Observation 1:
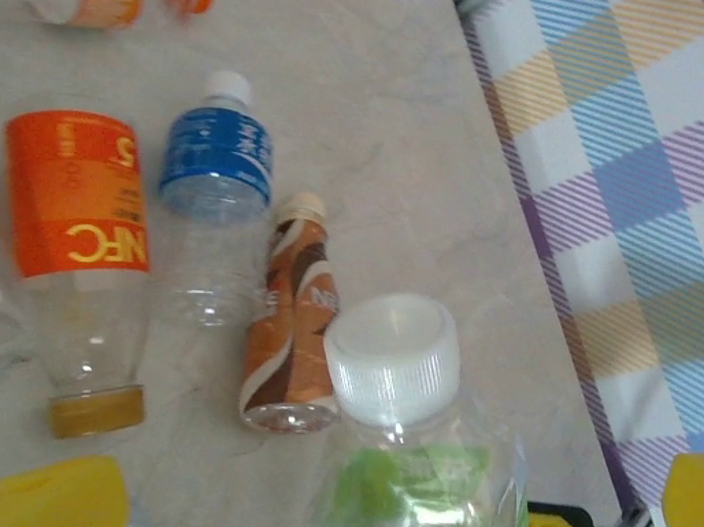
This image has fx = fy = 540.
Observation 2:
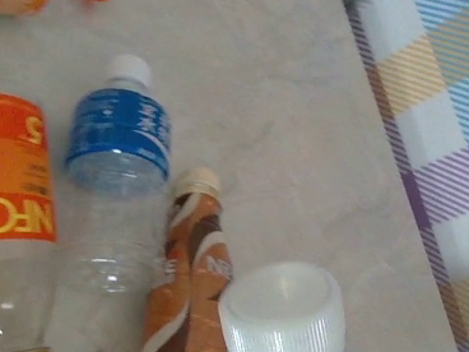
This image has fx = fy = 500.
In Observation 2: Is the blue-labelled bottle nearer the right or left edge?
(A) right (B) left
(B)
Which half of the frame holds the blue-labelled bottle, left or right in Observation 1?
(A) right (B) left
(B)
